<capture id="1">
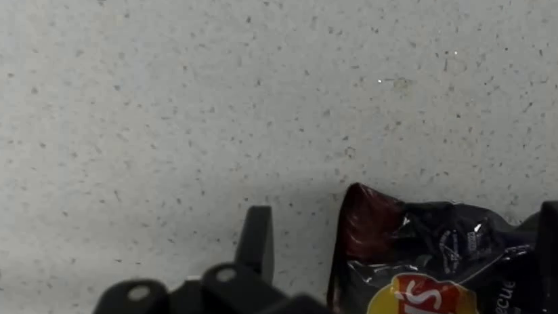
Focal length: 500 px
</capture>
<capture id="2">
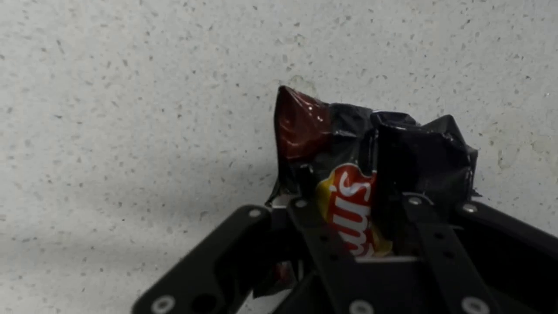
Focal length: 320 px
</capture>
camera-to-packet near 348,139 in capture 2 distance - 5.2in
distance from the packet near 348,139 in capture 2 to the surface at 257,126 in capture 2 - 2.4in
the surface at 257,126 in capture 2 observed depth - 7.0in
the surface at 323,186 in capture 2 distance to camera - 5.2in
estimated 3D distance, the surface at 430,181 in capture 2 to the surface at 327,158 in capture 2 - 1.7in
